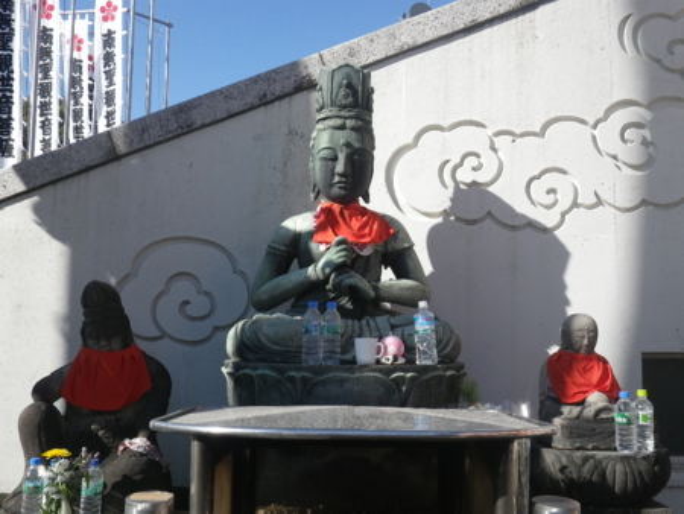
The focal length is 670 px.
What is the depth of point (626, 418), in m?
2.190
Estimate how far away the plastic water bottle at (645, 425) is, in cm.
223.2
